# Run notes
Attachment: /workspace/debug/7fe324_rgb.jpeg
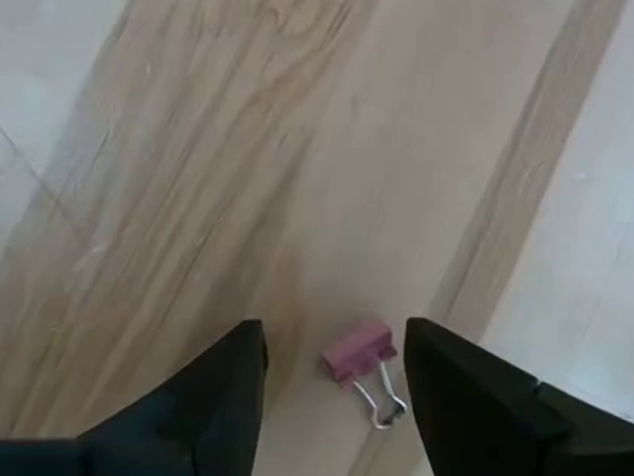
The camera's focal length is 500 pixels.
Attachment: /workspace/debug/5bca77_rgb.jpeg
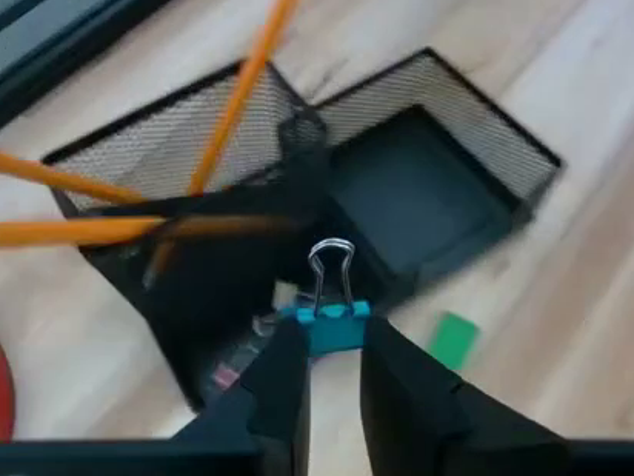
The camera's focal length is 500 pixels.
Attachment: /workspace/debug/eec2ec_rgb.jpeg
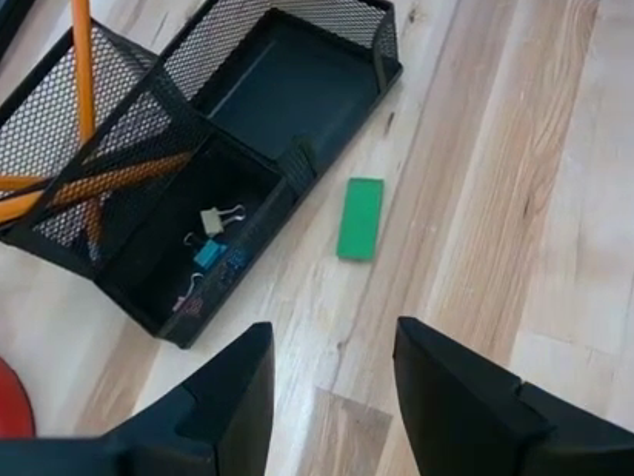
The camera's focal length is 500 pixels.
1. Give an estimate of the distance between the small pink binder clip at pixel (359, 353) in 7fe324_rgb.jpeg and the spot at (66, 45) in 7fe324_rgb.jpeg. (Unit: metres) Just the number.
0.087
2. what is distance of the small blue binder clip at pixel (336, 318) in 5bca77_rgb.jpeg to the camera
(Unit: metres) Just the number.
0.102
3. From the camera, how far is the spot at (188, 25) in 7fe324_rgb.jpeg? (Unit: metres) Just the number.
0.102
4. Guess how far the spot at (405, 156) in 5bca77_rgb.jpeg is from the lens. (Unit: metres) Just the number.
0.308
